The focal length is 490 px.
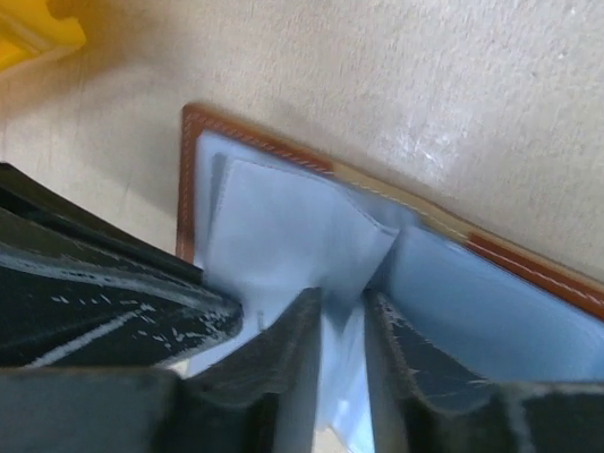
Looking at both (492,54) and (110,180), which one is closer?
(492,54)

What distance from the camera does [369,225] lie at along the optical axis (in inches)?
5.23

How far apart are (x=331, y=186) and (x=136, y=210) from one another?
4.11 inches

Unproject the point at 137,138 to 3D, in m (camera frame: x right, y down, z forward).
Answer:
(-0.061, -0.033, 0.190)

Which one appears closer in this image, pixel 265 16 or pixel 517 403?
pixel 517 403

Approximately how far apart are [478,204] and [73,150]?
0.568 feet

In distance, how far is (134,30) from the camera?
0.553 ft

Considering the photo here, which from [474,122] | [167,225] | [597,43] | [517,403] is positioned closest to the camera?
[517,403]

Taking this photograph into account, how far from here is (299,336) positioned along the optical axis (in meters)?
0.10

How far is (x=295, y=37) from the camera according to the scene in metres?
0.13

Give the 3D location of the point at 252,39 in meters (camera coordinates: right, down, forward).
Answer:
(-0.014, -0.054, 0.143)

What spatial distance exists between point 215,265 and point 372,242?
0.05 meters

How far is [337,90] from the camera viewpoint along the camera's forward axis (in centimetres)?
13.3

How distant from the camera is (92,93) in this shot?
0.20m

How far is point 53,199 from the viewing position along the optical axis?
13.3cm

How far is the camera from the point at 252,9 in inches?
5.46

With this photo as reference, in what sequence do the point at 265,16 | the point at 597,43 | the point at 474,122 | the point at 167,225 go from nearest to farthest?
the point at 597,43, the point at 474,122, the point at 265,16, the point at 167,225

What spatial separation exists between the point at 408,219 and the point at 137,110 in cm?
11.0

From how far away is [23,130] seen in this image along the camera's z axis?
0.770ft

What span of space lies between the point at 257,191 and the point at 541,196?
78mm

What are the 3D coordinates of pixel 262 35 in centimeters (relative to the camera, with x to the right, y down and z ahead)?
(-1.1, -5.4, 14.0)

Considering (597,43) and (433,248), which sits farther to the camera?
(433,248)

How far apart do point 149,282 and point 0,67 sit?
0.09m
